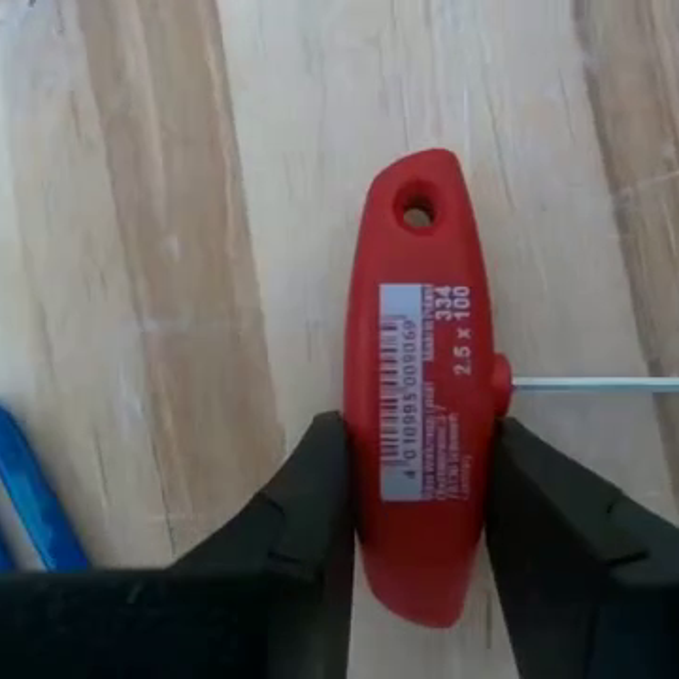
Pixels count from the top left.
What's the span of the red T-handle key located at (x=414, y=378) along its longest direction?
7.0 cm, roughly.
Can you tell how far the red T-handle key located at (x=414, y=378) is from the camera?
About 8.6 cm from the camera.
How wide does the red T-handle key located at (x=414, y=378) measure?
It's about 2.5 cm across.
